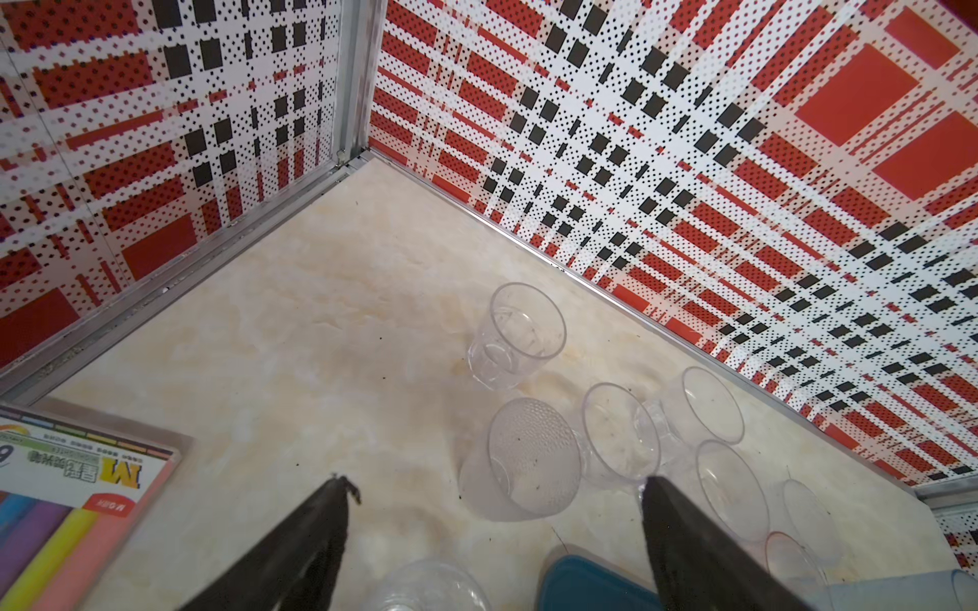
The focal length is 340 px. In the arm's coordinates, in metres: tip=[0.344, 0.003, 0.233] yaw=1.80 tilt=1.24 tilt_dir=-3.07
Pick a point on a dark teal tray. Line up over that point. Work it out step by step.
Dark teal tray: pixel (578, 584)
Spot straight below the gripper: (367, 581)
Offset right in the image ≈ 0.180 m
Offset up in the image ≈ 0.003 m
Image right, in the arm's axes = (cos(yaw), sin(yaw)) = (cos(1.80), sin(1.80)) = (-0.227, 0.974)
Image up, in the arm's axes = (-sin(yaw), cos(yaw)) = (-0.974, -0.227)
Move = offset right × image right + offset up × image up = 0.180 × (-0.227, 0.974) + 0.003 × (-0.974, -0.227) = (-0.044, 0.175) m
New position = tip + move = (0.344, 0.003) + (-0.044, 0.175) = (0.300, 0.178) m
Length of the move = √((-0.044)² + 0.175²) = 0.180 m
Already lined up (within 0.02 m)? 0.180 ≥ 0.02, so no
